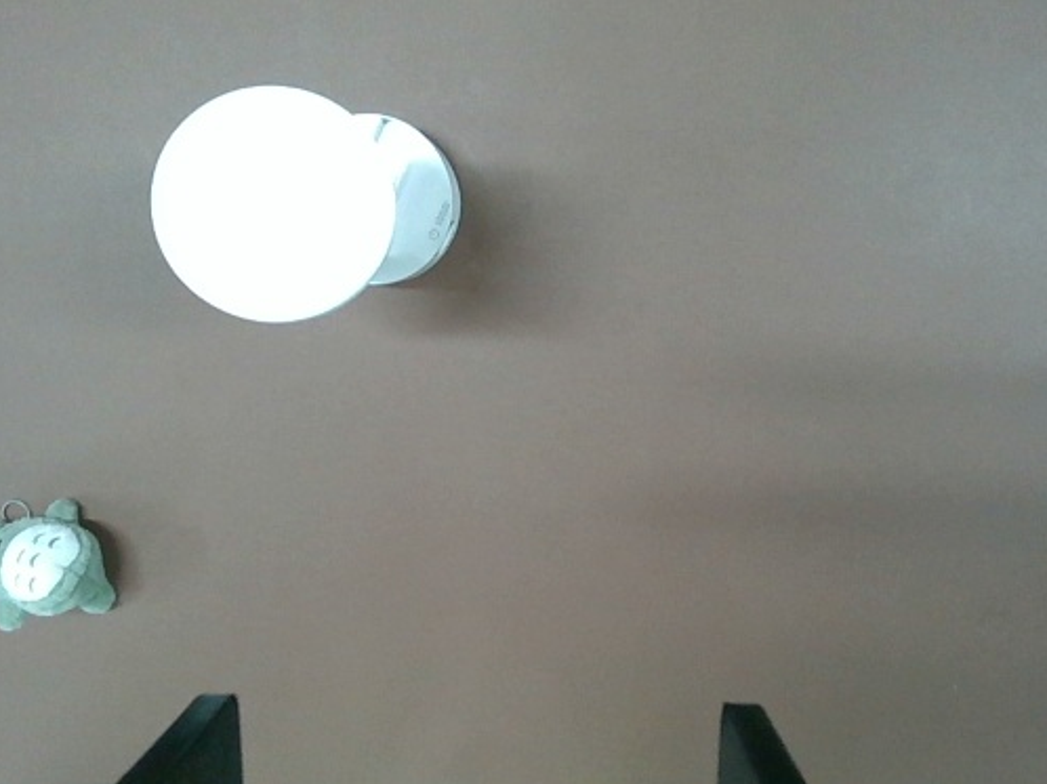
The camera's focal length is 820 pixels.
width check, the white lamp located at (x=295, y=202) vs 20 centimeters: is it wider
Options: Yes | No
No
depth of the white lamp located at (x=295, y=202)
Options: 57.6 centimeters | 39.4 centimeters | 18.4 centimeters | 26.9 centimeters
39.4 centimeters
